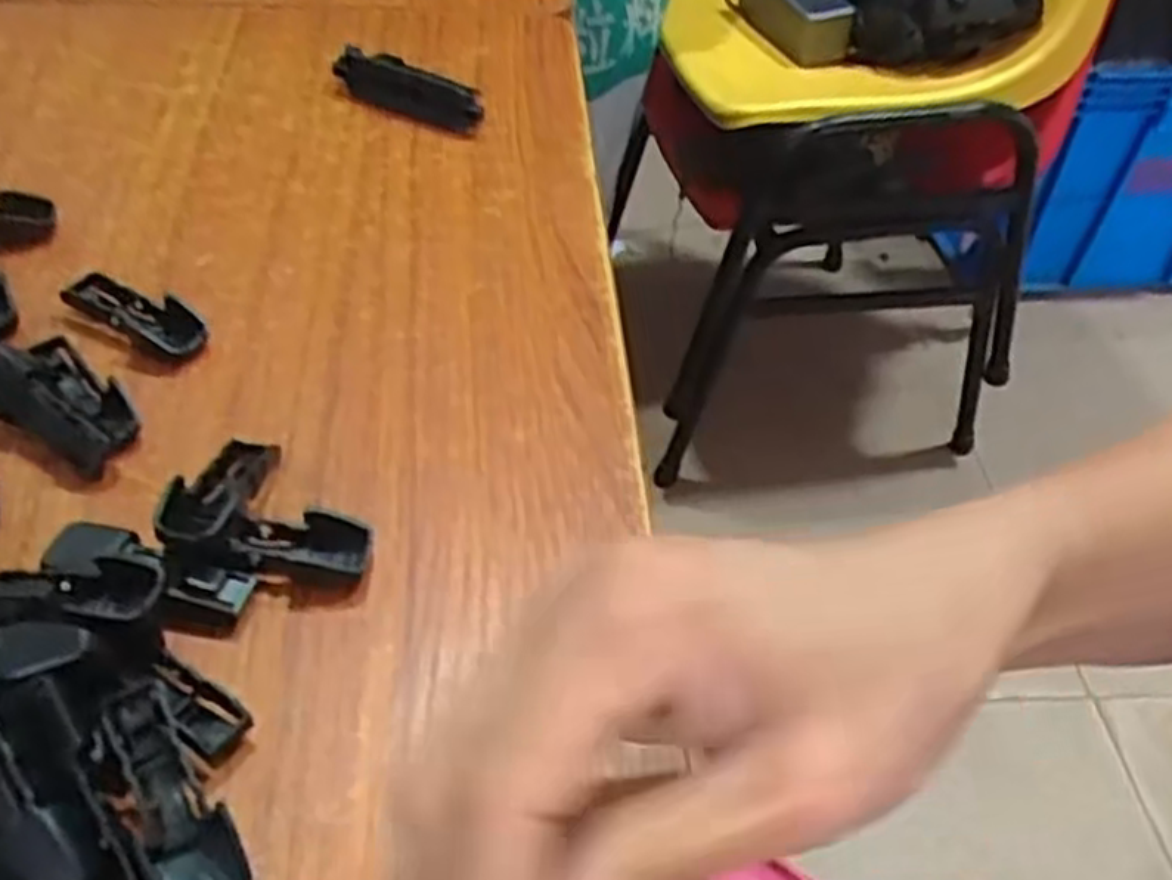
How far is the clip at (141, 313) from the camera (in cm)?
34.2
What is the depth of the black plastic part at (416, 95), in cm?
45.2
